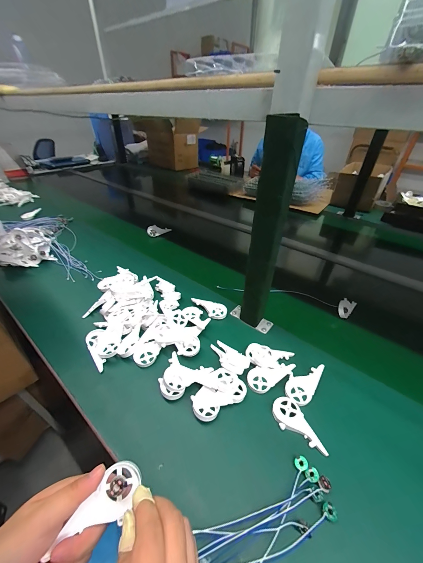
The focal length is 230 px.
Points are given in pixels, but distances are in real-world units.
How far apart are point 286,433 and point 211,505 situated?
146 millimetres

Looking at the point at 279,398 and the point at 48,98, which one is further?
the point at 48,98

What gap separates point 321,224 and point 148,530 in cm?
135.4

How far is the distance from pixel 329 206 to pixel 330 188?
114 millimetres

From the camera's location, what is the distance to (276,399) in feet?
1.306

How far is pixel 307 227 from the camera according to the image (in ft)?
4.331

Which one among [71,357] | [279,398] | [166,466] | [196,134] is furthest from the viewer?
[196,134]

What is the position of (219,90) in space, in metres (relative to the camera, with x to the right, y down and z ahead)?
(0.013, -0.313, 0.373)

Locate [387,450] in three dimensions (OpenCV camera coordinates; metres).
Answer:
(0.274, 0.263, 0.353)

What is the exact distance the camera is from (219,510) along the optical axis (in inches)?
11.37

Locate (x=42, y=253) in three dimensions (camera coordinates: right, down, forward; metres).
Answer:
(-0.528, -0.088, 0.709)

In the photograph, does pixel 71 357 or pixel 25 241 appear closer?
pixel 71 357

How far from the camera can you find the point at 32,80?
0.928 m

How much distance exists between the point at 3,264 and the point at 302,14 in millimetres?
867

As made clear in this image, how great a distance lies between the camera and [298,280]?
1357 millimetres

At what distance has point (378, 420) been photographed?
1.249 feet

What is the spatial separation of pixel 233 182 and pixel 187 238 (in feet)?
2.168

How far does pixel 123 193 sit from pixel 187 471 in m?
1.687

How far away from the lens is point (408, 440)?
35.9 centimetres

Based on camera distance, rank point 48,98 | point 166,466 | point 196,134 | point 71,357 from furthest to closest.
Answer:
1. point 196,134
2. point 48,98
3. point 71,357
4. point 166,466

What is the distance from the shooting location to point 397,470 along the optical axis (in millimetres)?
335

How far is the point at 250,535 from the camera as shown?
267mm

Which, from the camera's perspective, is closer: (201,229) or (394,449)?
(394,449)
